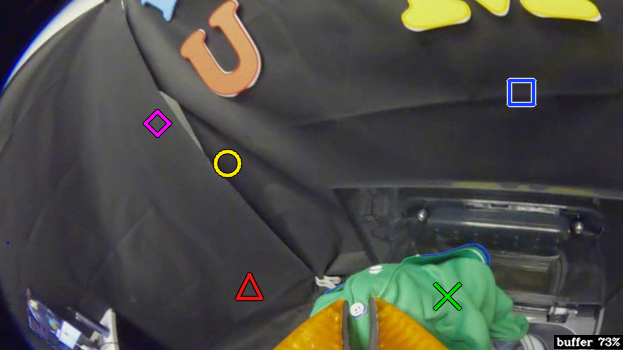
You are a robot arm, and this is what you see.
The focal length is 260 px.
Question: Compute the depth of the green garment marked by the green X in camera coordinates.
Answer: about 11.4 centimetres

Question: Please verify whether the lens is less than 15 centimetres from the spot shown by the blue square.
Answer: no

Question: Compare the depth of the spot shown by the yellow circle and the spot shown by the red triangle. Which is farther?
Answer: the spot shown by the red triangle

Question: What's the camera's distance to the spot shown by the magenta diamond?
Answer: about 73.1 centimetres

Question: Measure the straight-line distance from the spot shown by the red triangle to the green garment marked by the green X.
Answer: about 114.6 centimetres

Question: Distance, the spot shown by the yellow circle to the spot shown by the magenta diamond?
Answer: about 31.7 centimetres

